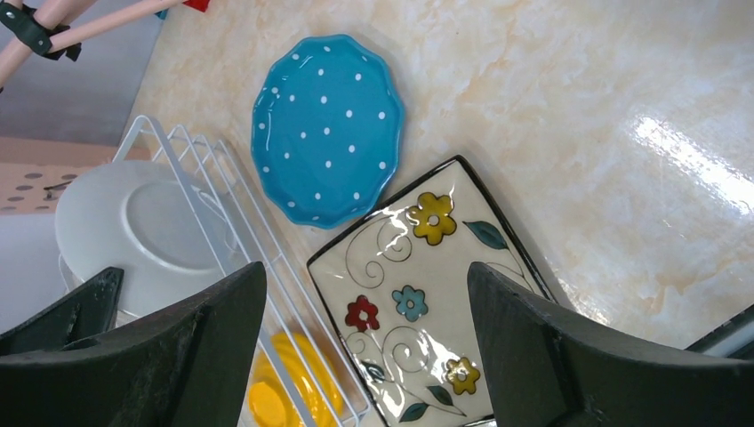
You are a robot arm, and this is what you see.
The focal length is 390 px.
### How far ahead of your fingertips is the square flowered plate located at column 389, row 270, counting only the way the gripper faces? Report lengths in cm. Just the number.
12.6

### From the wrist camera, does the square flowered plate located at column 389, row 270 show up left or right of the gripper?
right

